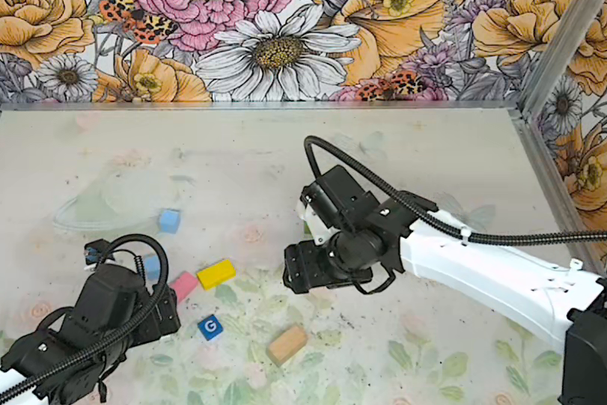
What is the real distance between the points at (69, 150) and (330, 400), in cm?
69.3
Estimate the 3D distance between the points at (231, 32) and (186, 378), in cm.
64.6
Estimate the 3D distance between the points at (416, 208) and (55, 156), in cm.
78.1
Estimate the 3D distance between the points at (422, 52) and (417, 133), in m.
0.168
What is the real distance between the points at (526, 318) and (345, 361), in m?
0.427
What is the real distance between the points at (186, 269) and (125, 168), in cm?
27.1
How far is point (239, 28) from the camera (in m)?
1.126
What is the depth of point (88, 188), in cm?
110.6
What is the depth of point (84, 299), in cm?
63.1
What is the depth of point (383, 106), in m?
1.293
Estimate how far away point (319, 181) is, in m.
0.697
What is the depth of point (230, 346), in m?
0.899
